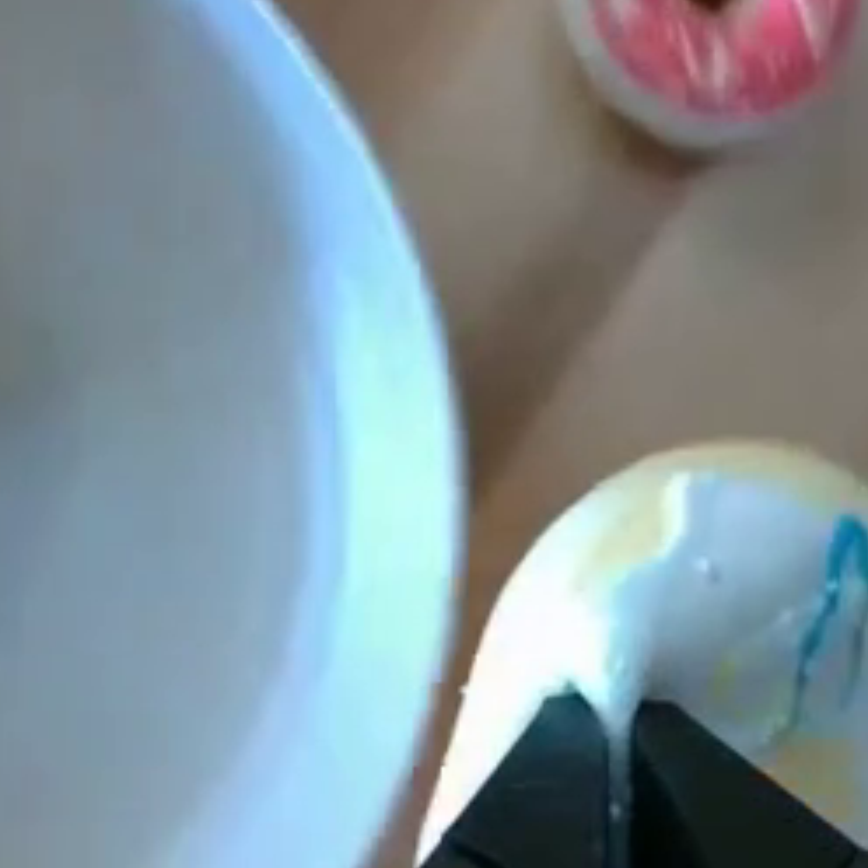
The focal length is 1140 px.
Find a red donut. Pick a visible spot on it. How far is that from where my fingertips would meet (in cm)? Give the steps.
Where the fingertips would meet: pixel (639, 764), depth: about 11.0 cm
Red donut: pixel (708, 8), depth: about 18.2 cm
Ahead = object depth - fingertip depth = 18.2 - 11.0 = 7.2 cm
Right of the fingertips: about 1.8 cm
Down from the fingertips: about -10.9 cm
Distance = sqrt(ahead^2 + right^2 + down^2) = sqrt(7.2^2 + 1.8^2 + (-10.9)^2) = 13.2 cm
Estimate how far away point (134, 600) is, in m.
0.185
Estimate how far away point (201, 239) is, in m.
0.182
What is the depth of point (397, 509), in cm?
18.8
